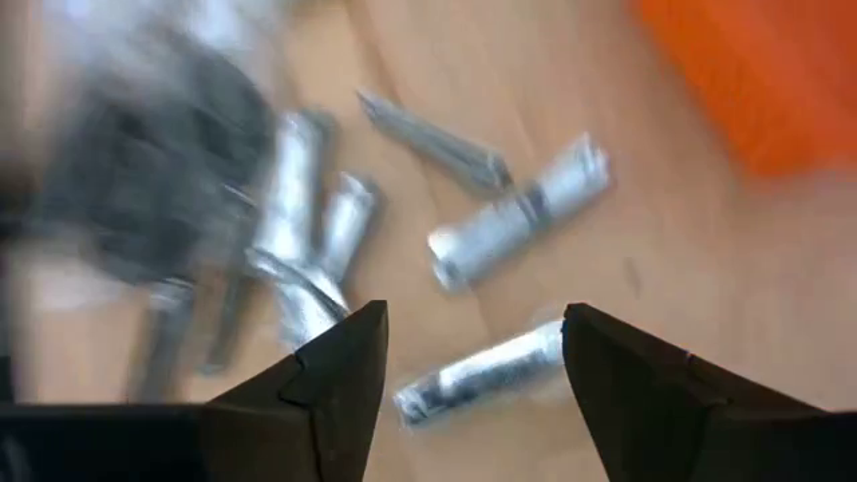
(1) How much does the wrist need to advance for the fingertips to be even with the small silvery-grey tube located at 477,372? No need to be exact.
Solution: 4 centimetres forward.
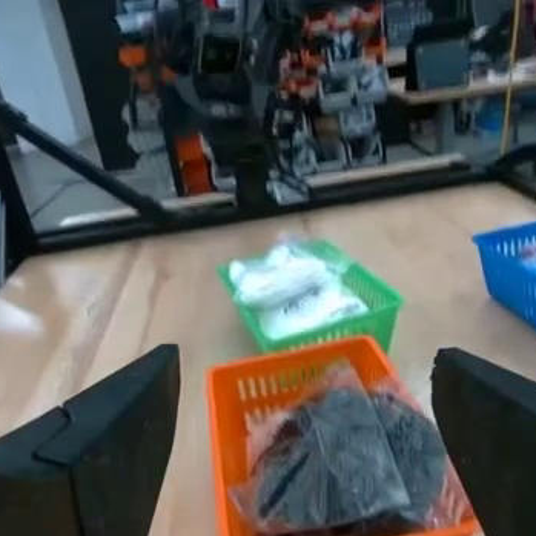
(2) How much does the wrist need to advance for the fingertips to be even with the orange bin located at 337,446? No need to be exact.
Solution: 12 centimetres forward.
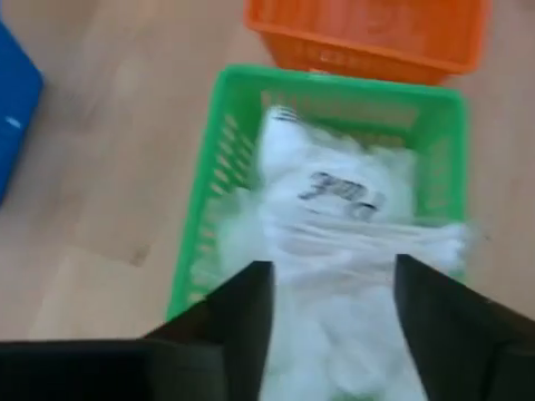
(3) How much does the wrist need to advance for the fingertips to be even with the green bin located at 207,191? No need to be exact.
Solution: 6 centimetres forward.
